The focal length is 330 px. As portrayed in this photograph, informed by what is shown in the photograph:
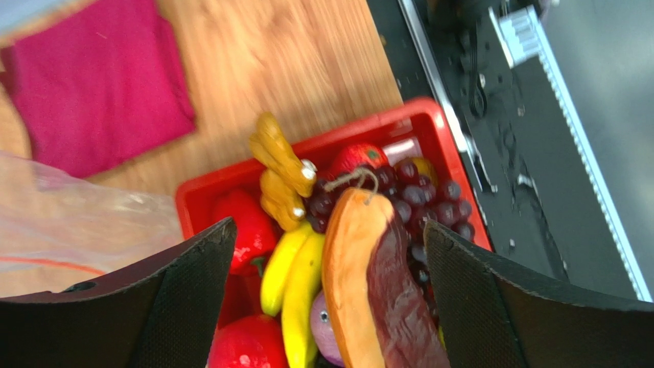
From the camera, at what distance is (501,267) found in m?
0.094

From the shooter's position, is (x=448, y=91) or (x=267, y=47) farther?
(x=267, y=47)

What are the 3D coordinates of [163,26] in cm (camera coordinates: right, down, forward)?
(-21.7, -20.7, 42.3)

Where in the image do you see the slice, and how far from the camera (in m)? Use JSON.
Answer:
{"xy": [368, 283], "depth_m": 0.239}

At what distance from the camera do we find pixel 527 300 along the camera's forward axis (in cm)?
6.7

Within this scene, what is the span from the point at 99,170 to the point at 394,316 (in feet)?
1.379

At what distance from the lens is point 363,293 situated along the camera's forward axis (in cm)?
23.6

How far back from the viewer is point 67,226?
1.545 feet

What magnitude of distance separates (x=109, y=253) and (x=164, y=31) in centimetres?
30.9

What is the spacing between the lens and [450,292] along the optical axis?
0.099m

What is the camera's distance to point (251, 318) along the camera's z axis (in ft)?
1.048

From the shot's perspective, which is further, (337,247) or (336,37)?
(336,37)

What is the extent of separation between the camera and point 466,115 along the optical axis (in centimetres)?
37.7

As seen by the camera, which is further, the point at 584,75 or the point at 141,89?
the point at 141,89

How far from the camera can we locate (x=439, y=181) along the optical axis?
342 millimetres

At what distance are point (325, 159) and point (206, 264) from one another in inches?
10.99

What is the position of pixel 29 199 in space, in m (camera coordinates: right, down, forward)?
(-0.446, 0.017, 0.484)

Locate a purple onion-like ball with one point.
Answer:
[328, 337]

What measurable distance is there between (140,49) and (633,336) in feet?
1.648
